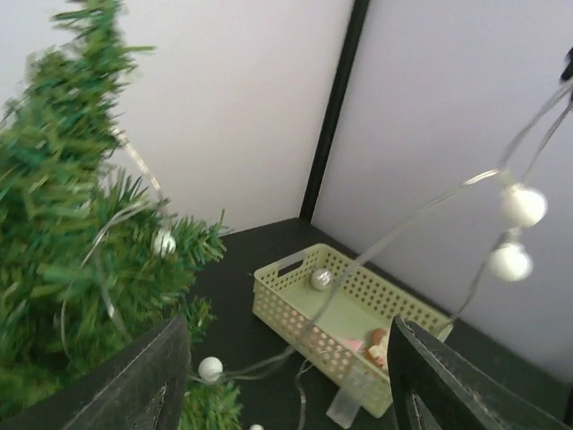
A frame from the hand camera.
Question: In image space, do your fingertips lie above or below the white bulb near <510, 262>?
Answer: below

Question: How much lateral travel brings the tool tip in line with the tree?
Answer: left: 11.1 cm

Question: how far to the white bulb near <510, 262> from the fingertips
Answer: ~11.3 cm

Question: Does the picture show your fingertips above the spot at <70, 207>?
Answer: no

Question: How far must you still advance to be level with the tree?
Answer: ~5.3 cm

